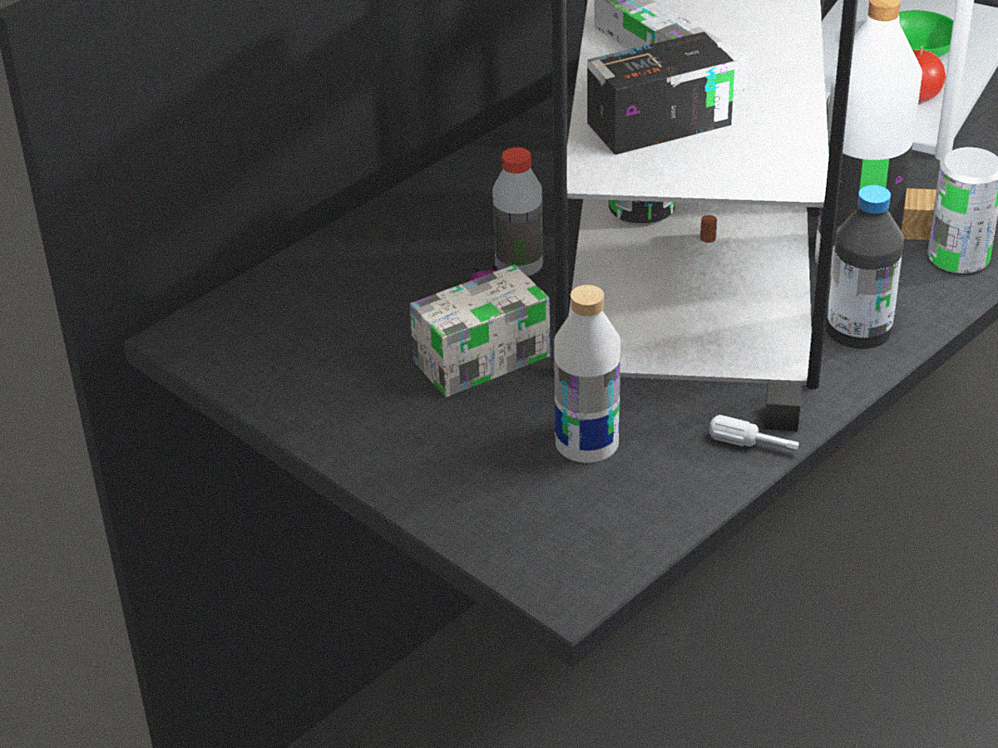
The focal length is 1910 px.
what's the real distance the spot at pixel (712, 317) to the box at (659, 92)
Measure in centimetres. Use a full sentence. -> As the crow flies, the spot at pixel (712, 317) to the box at (659, 92) is 28 cm.
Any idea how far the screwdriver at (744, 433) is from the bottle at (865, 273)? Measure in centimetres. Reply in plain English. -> Straight-line distance, the screwdriver at (744, 433) to the bottle at (865, 273): 21 cm.
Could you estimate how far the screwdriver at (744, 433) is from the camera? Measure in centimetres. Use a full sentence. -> From the lens, the screwdriver at (744, 433) is about 182 cm away.
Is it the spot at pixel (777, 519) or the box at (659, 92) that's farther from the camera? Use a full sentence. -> Of the spot at pixel (777, 519) and the box at (659, 92), the one sitting further away is the spot at pixel (777, 519).
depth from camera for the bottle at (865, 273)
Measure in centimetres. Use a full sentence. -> From the look of it, the bottle at (865, 273) is 188 cm from the camera.
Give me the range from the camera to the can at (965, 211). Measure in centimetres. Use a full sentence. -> The distance from the camera to the can at (965, 211) is 198 cm.
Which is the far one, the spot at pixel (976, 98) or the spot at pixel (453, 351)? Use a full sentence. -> Of the spot at pixel (976, 98) and the spot at pixel (453, 351), the one sitting further away is the spot at pixel (976, 98).
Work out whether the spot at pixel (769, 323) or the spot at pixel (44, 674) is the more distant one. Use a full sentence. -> Seen from the camera, of the spot at pixel (769, 323) and the spot at pixel (44, 674) the further one is the spot at pixel (44, 674).
